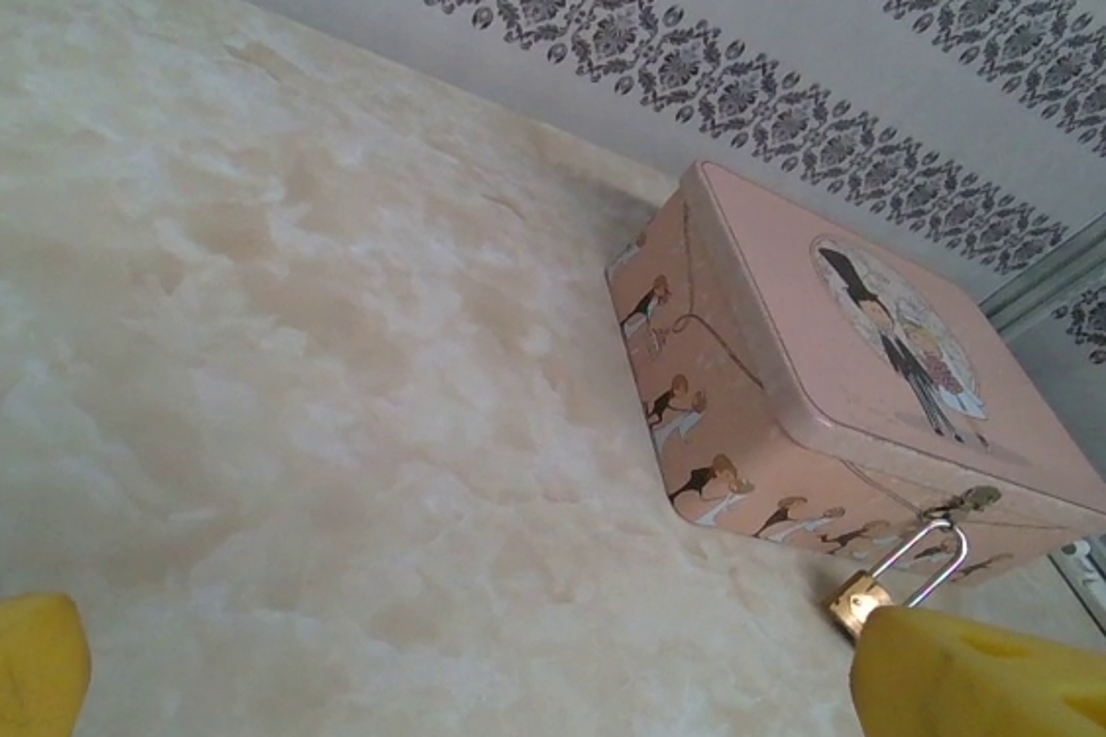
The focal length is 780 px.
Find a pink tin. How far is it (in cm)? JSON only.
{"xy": [831, 370], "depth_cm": 33.2}
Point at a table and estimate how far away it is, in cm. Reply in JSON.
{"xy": [242, 370], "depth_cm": 28.6}
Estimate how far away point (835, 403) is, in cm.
31.6
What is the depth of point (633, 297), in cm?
42.9
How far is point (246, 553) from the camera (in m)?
0.24
